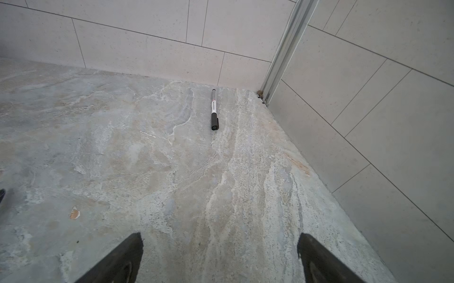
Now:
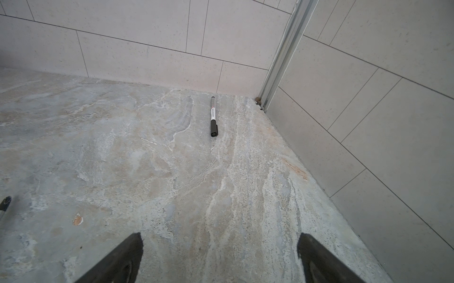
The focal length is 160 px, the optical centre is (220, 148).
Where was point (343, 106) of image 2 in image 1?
[348, 99]
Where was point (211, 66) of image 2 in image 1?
[212, 57]
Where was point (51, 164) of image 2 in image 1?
[47, 156]
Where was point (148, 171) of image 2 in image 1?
[147, 164]
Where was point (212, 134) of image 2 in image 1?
[213, 128]
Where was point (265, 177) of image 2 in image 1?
[267, 171]
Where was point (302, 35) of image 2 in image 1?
[307, 24]
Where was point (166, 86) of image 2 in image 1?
[165, 78]
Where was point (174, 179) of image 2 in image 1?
[174, 173]
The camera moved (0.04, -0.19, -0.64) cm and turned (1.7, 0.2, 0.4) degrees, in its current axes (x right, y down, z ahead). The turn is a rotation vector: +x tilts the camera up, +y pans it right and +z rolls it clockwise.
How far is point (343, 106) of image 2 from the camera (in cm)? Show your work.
Same point in image 1: (348, 99)
Lens distortion: small
Corrected for the turn = (348, 99) rotated by (-1.7, -0.2, -0.4) degrees = (346, 103)
Parallax in x = 346 - 343 = 3 px, too small to triangulate
Estimated depth ≈ 29.6 cm
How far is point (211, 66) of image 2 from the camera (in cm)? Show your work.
Same point in image 1: (212, 57)
Lens distortion: small, but non-square pixels can throw off triangulation
Estimated depth ≈ 40.7 cm
